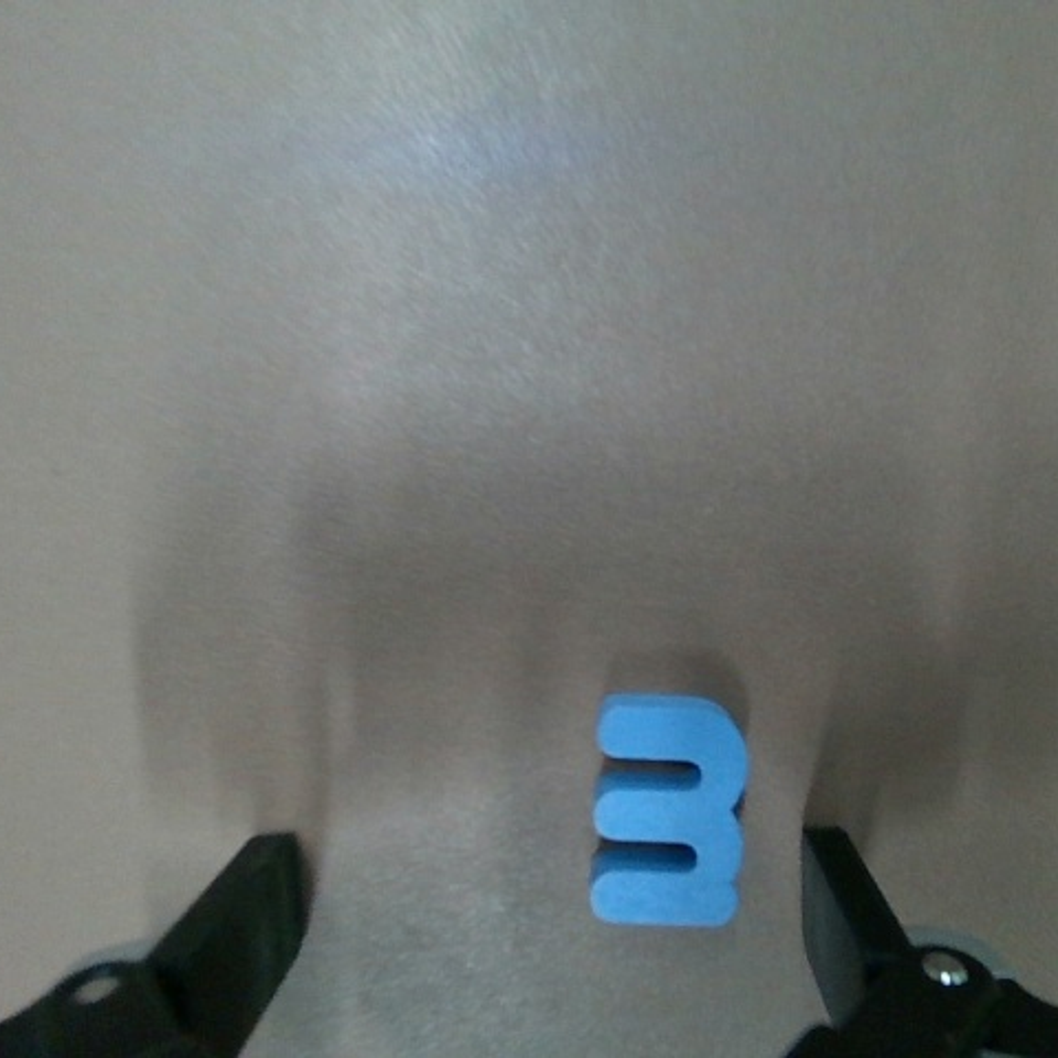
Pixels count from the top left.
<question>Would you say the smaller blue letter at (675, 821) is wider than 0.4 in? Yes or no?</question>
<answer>yes</answer>
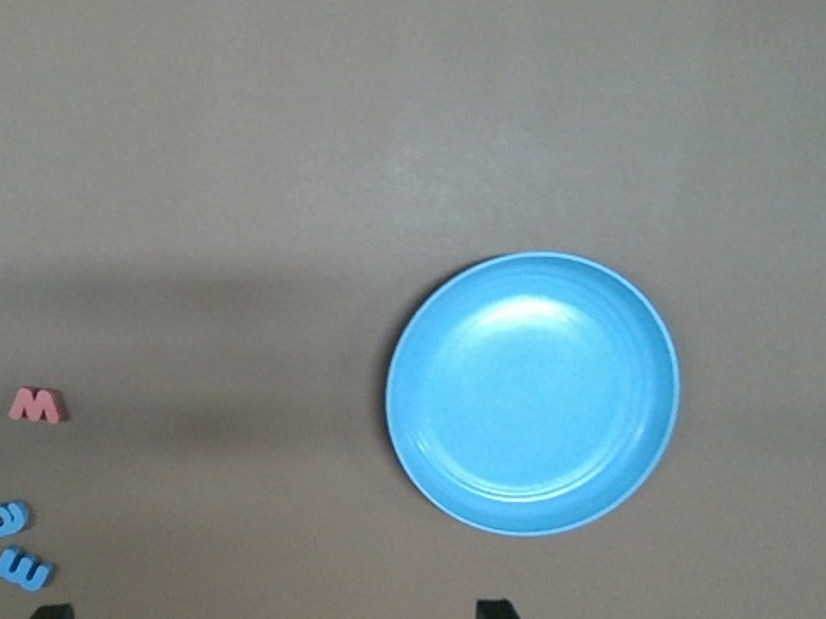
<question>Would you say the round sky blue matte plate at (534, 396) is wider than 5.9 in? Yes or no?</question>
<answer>yes</answer>
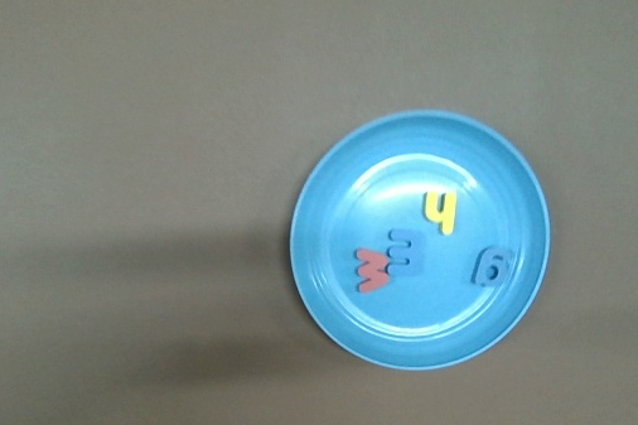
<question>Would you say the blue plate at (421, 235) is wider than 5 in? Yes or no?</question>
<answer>yes</answer>
